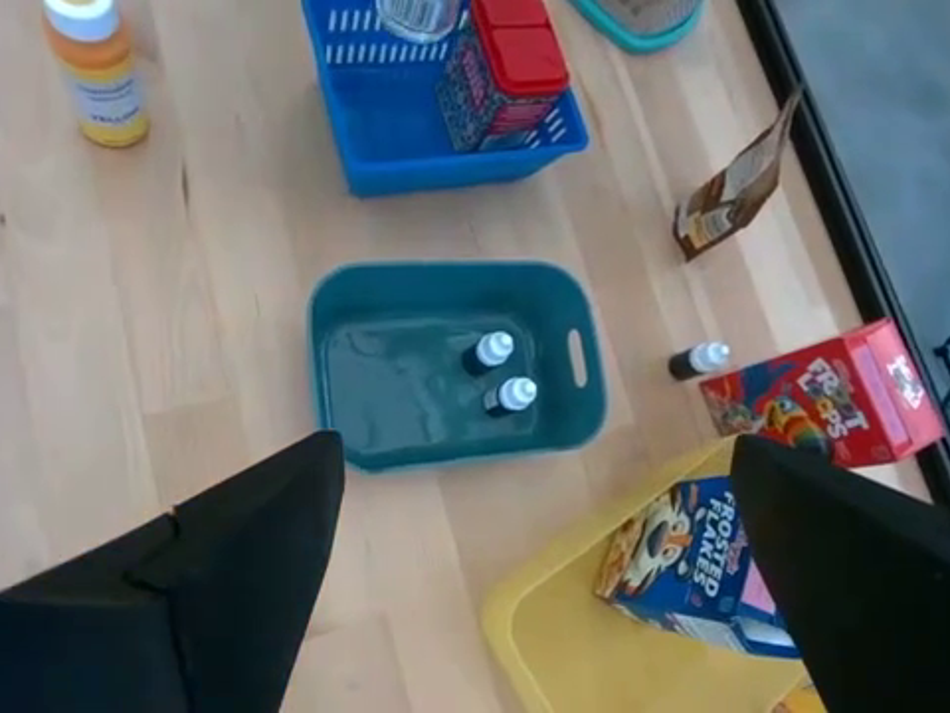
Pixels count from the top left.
**Question:** Determine how far the end effector tips are from the blue cereal carton at (681, 545). (Unit: centimeters)
**Answer:** Estimated at 25.1 cm.

**Question:** left or right of the gripper, the grey-blue tray at (373, 446)?
**Answer:** That's left.

**Question:** Measure how far the yellow tray at (535, 614) sits above or below the gripper's centerline in the wrist view. (Unit: centimeters)
**Answer:** Around 21.4 cm down, I think.

